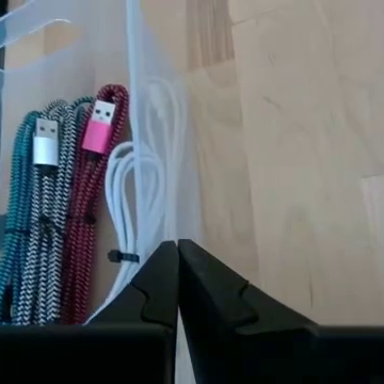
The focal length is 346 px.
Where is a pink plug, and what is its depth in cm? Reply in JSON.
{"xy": [96, 133], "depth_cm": 19.0}
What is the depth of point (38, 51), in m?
0.268
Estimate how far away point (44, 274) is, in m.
0.178
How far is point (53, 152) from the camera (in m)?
0.192
